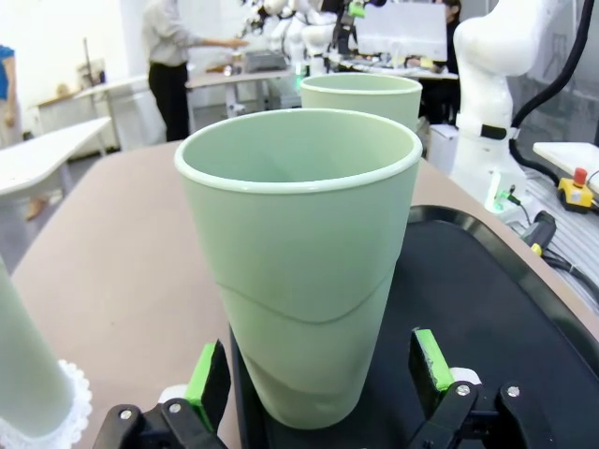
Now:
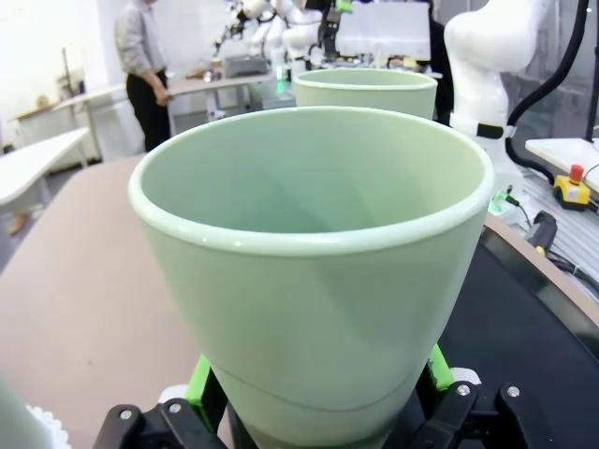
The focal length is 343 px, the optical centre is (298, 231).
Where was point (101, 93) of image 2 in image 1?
[121, 83]
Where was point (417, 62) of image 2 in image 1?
[434, 62]
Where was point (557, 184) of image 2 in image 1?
[561, 186]
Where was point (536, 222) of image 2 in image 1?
[536, 221]
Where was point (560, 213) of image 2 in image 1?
[562, 214]
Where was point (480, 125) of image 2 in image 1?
[484, 126]
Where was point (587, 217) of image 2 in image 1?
[589, 219]
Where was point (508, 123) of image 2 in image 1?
[512, 125]
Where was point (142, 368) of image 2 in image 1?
[160, 326]
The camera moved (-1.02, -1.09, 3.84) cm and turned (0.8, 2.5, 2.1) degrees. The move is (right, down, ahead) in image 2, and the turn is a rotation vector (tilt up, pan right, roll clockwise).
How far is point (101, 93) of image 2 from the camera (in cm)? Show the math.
In image 1: (121, 83)
Lens distortion: too large to triangulate
Depth by eye ~ 249.1 cm
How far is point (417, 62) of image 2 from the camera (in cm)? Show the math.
In image 1: (434, 62)
Lens distortion: too large to triangulate
Depth by eye ~ 185.1 cm
